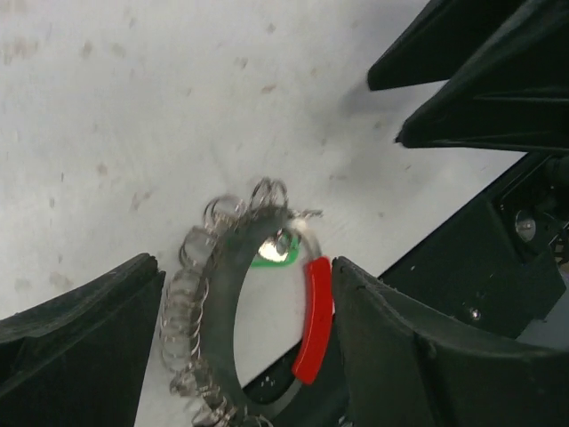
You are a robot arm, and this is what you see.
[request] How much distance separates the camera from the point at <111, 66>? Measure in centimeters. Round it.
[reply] 21 centimeters
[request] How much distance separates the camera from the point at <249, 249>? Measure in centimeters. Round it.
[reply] 24 centimeters
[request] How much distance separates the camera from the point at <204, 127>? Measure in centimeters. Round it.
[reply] 24 centimeters
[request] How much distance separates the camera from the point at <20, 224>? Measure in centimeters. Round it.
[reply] 18 centimeters
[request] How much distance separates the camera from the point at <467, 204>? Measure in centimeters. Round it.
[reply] 35 centimeters
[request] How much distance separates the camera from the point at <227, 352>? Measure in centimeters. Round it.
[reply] 22 centimeters
